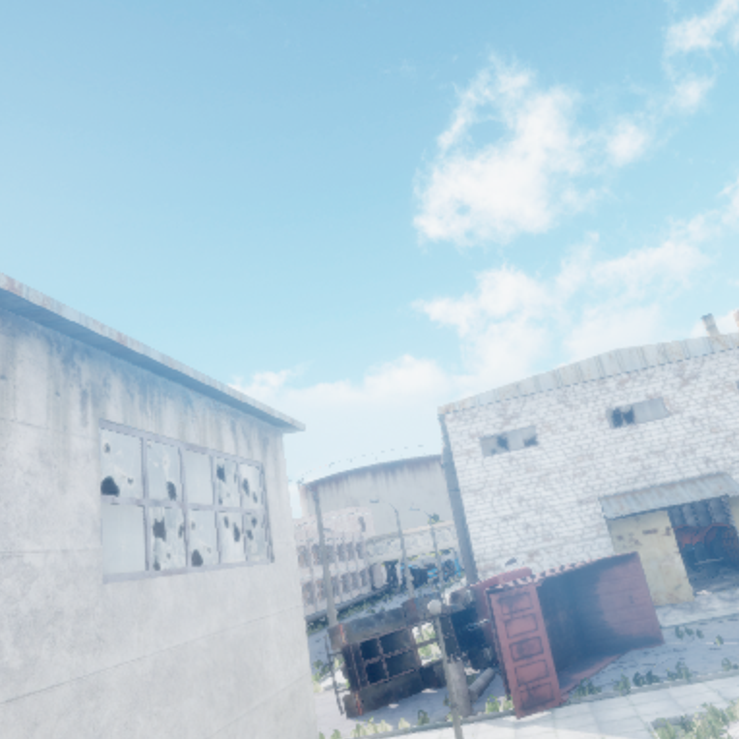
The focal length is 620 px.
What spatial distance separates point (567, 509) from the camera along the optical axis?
2955cm

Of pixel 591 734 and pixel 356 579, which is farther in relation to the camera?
pixel 356 579

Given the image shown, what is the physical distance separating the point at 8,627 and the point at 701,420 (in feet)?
98.1

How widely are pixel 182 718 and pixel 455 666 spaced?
10.9 meters

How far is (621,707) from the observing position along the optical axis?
51.1 ft

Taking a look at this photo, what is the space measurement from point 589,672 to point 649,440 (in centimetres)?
1360

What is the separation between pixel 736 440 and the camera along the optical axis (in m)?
28.5

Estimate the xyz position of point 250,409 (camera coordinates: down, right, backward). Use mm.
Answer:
(802, -2403, -13137)

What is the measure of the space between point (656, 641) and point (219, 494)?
52.9 feet

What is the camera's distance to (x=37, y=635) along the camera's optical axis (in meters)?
6.89

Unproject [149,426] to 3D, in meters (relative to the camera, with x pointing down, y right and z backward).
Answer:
(0.85, -3.30, -9.80)

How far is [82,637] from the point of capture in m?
7.51

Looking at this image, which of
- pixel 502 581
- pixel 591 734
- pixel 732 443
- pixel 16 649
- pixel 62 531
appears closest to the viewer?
pixel 16 649

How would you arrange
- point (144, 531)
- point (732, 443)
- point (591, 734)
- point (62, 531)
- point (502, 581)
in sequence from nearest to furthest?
point (62, 531) < point (144, 531) < point (591, 734) < point (502, 581) < point (732, 443)

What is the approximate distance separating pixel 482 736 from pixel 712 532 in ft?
99.5

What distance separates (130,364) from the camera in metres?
9.64

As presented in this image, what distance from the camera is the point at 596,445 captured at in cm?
2993

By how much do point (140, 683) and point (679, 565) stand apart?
2513cm

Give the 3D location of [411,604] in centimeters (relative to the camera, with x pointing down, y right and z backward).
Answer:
(876, 167, -2361)

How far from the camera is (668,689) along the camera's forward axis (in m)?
16.1

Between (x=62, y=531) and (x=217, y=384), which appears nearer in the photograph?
(x=62, y=531)

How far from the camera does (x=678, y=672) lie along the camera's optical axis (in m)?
16.5
